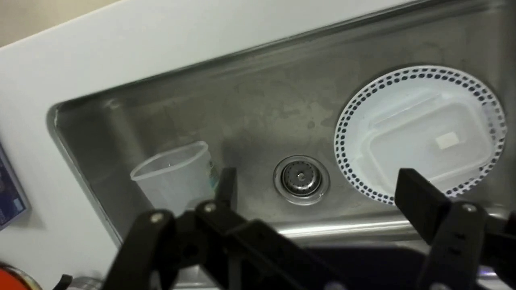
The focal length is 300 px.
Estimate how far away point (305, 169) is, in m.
0.587
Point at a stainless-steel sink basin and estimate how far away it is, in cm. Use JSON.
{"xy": [266, 104], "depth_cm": 54.3}
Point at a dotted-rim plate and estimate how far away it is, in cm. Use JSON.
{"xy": [342, 149], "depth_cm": 54.5}
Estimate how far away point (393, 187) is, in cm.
55.5
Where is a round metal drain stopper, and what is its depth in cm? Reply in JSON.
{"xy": [302, 177], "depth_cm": 59.6}
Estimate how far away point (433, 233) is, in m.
0.130
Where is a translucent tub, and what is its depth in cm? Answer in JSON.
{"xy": [177, 181], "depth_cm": 52.6}
